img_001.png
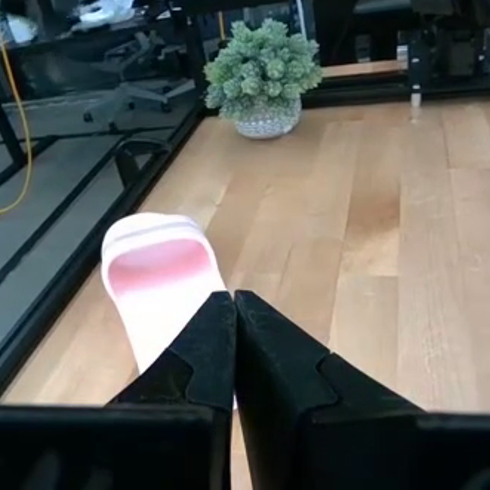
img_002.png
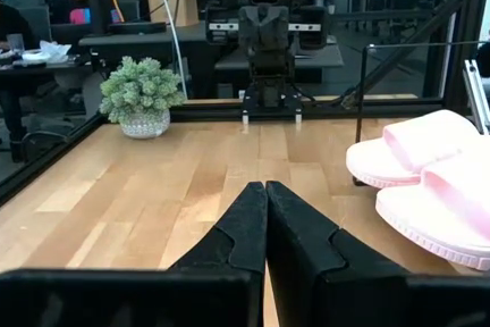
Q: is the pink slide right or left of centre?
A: right
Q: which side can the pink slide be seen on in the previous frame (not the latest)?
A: left
